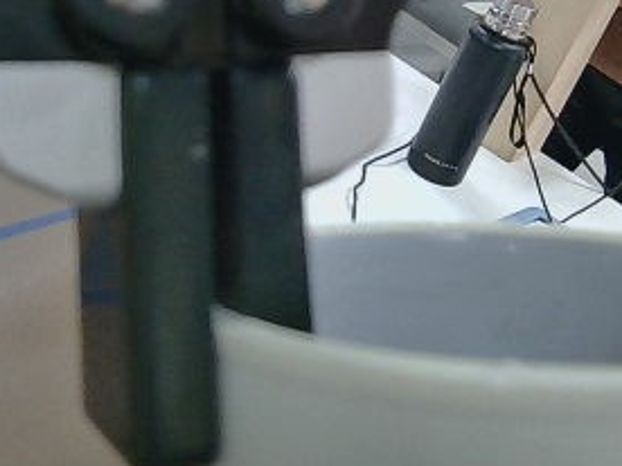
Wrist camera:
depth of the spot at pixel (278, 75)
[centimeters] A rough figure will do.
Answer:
It's 12 cm away.
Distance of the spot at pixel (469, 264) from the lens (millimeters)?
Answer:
Its depth is about 162 mm.
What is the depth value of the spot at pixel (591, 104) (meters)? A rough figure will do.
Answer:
The camera is 1.58 m from the spot at pixel (591, 104).
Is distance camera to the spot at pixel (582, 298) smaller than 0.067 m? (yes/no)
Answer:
no
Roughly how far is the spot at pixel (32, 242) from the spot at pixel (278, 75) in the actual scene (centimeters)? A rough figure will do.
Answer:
Around 57 cm.
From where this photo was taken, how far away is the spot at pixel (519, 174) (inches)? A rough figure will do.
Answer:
Roughly 50 in.
